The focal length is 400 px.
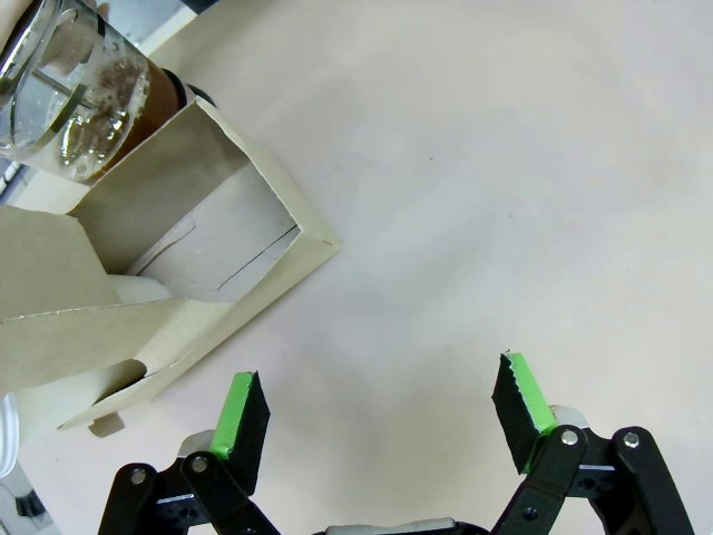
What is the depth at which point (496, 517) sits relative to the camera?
0.720 ft

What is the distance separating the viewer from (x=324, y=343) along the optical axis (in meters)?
0.24

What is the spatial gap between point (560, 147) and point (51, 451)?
0.48 meters

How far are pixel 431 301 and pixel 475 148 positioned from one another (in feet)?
0.32

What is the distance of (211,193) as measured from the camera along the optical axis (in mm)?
258

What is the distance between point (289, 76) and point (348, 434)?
240 mm

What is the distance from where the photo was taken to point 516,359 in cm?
12.4

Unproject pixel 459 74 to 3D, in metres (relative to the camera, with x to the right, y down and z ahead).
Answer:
(0.068, -0.131, 0.239)

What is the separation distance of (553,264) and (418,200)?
91 mm

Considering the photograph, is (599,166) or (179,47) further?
(179,47)

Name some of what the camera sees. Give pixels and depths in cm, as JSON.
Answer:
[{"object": "cardboard carrier", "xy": [213, 223], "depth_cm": 25.7}, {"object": "dark drink", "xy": [157, 94], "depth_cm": 20.0}]

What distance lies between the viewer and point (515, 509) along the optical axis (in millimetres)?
70

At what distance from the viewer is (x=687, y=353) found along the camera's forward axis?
20.6cm

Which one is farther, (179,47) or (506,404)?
(179,47)

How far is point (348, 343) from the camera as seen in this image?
0.787 feet

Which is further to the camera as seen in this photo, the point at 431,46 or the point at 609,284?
the point at 431,46

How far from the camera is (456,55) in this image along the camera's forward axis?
0.24 metres

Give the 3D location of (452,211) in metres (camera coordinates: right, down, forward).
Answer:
(0.058, -0.037, 0.235)
